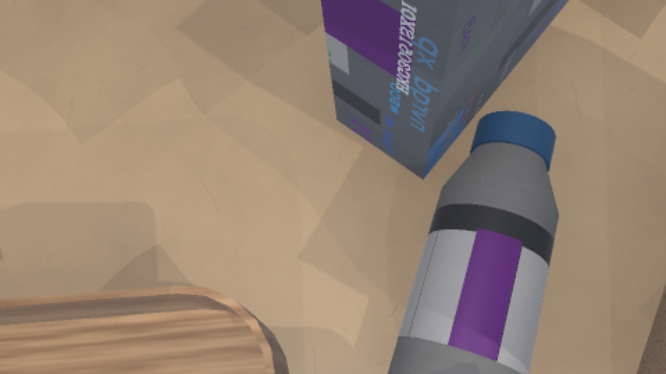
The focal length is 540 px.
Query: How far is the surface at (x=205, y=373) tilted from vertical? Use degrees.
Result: 90
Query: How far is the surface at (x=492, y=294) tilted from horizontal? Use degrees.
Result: 6
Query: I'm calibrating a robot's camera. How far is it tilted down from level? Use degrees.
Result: 67
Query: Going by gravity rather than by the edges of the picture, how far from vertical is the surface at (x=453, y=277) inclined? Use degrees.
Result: 62
